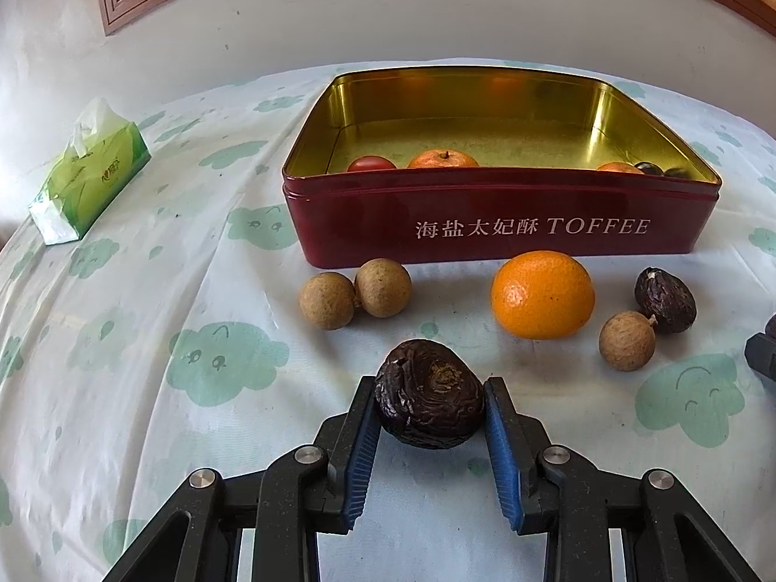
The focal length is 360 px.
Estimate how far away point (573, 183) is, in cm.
14.3
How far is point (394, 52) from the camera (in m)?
0.521
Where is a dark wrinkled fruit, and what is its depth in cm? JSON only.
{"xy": [429, 397], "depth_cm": 10.1}
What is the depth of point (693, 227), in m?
0.164
